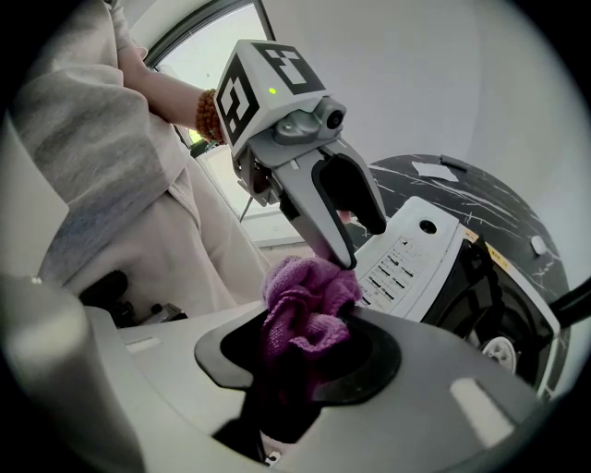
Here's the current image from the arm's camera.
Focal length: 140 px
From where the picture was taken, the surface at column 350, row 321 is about 0.071 metres away.
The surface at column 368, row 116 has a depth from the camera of 0.444 metres.
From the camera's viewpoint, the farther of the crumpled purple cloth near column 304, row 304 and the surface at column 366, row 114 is the surface at column 366, row 114.
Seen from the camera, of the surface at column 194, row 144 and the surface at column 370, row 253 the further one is the surface at column 194, row 144.
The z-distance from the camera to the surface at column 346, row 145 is 0.132 metres.
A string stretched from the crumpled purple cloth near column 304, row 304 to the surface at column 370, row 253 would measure 0.090 metres.
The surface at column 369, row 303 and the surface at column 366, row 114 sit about 0.694 metres from each other.
